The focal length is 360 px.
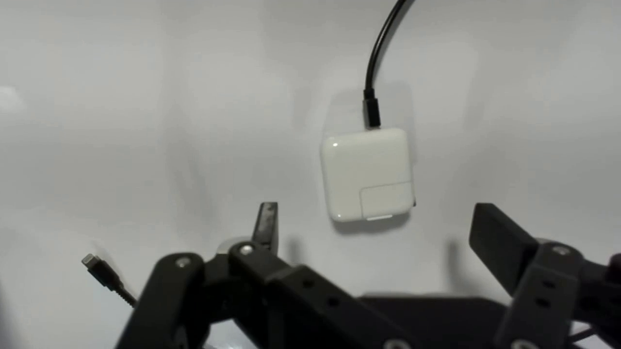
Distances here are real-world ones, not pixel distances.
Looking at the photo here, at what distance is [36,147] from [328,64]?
176mm

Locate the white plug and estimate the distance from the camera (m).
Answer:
[371,169], 0.188 m

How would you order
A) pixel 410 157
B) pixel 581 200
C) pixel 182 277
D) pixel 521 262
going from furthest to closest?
pixel 581 200 → pixel 410 157 → pixel 521 262 → pixel 182 277

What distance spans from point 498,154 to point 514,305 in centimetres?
14.5

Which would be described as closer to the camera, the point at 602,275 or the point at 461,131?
the point at 602,275

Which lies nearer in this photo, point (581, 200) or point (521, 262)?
point (521, 262)

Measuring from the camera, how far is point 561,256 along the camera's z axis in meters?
0.11

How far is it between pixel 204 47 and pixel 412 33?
0.375 ft

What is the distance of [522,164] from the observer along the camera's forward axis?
20.7 centimetres

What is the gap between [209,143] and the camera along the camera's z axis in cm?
20.7

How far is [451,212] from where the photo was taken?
21.3cm

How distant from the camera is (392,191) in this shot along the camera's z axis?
189mm

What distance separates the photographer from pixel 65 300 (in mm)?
226

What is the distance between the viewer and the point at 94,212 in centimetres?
21.5

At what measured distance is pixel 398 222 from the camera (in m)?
0.21

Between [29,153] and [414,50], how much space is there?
0.23 m

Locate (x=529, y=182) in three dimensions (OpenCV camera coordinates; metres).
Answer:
(0.128, 0.004, 0.209)

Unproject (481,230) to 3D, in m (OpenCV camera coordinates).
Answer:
(0.072, 0.024, 0.152)
